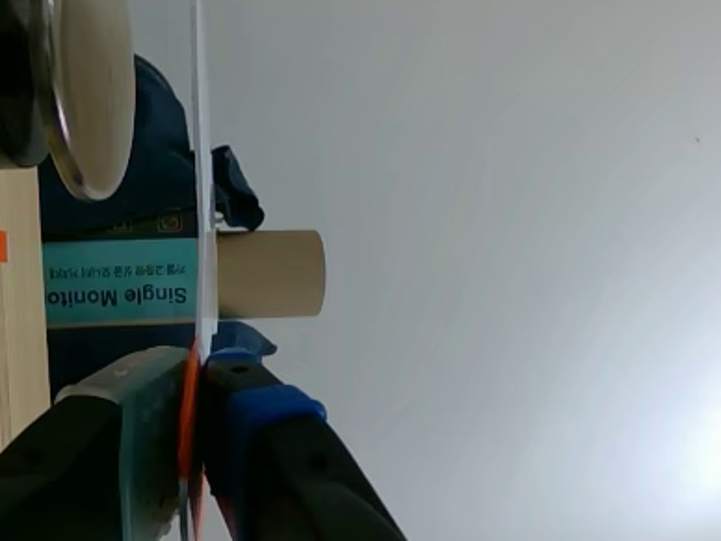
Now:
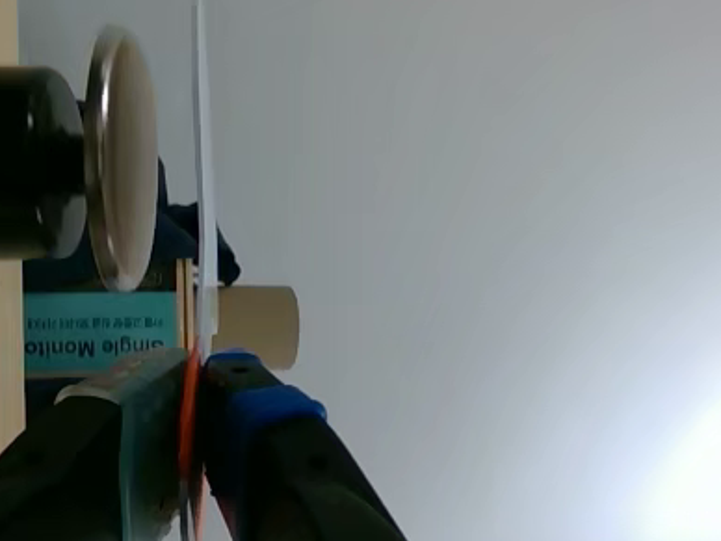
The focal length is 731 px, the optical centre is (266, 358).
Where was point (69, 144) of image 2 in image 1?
[22, 36]
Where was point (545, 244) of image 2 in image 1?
[585, 184]
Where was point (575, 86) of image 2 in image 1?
[617, 13]
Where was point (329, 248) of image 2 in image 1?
[360, 193]
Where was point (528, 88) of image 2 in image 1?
[567, 17]
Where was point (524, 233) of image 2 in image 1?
[563, 173]
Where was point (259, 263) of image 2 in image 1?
[288, 211]
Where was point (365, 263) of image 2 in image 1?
[396, 208]
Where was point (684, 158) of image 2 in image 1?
out of view
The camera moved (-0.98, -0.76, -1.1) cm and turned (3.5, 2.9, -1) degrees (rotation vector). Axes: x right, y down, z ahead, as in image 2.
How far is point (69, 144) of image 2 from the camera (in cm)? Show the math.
Match in image 1: (22, 36)
Lens distortion: small
With the camera's turn undone = (22, 36) rotated by (-3.5, -2.9, 1) degrees = (-8, 78)
Parallax in x = -8 - 69 = -77 px
Pixels from centre = -8 - 266 = -274 px
Depth = (focal length * move right - pixels from centre * move ahead) / parallax = (731 * (-0.98) - (-274) * (-1.1)) / (-77) = (-716.38 - 301.4) / (-77) = -1017.78 / (-77) = 13.2 cm
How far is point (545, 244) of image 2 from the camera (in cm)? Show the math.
Match in image 1: (585, 184)
Lens distortion: small
With the camera's turn undone = (585, 184) rotated by (-3.5, -2.9, 1) degrees = (541, 239)
Parallax in y = 239 - 244 = -5 px, too small to triangulate
Depth ~ 112.0 cm
